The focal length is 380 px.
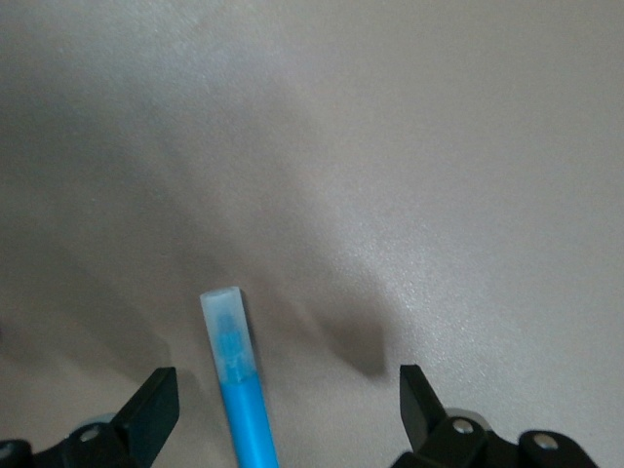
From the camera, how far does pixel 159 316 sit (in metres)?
0.150

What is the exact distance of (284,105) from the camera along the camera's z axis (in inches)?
5.81

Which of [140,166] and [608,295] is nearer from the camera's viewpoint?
[140,166]

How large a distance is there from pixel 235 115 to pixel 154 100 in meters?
0.031

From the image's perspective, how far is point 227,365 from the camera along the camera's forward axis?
14.3 centimetres

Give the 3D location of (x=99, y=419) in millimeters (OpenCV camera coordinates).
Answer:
(-86, 74, 149)

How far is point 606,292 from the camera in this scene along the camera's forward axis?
165 mm

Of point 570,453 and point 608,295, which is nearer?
point 570,453

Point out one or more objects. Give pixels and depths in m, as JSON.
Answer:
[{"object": "blue marker", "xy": [241, 395], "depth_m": 0.144}]

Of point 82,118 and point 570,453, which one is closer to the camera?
point 570,453

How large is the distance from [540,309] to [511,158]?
0.067 metres

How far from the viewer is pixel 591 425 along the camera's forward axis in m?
0.169

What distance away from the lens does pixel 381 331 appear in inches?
6.22

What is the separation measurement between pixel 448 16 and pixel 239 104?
0.091 metres

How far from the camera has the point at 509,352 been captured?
16.3cm

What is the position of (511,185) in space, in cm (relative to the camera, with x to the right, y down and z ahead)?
(8.3, -2.1, 15.8)

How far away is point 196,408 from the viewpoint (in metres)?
0.154

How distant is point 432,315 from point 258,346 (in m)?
0.074
